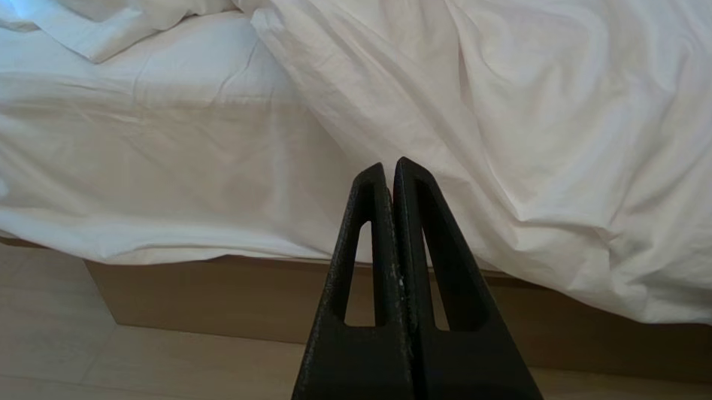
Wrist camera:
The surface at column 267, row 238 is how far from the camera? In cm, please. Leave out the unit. 64.3
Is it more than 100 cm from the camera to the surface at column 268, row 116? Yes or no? no
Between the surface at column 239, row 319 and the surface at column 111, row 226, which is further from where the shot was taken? surface at column 239, row 319
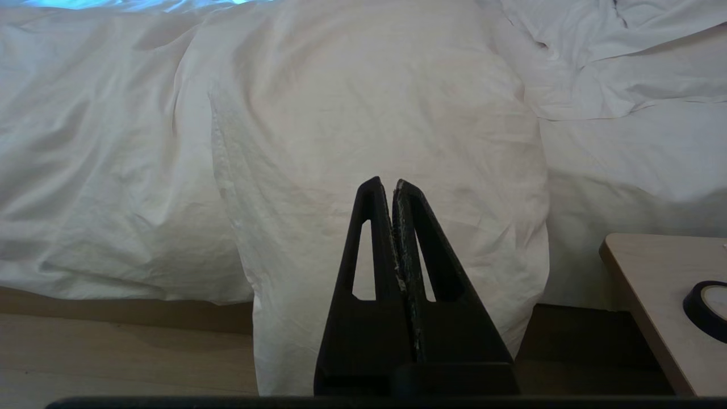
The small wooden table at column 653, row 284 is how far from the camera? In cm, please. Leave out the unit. 35.7
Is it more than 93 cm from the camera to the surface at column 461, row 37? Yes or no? no
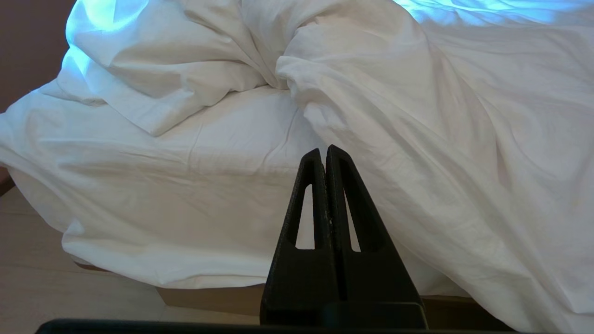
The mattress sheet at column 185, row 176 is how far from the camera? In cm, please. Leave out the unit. 43.2
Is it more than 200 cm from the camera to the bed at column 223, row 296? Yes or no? no
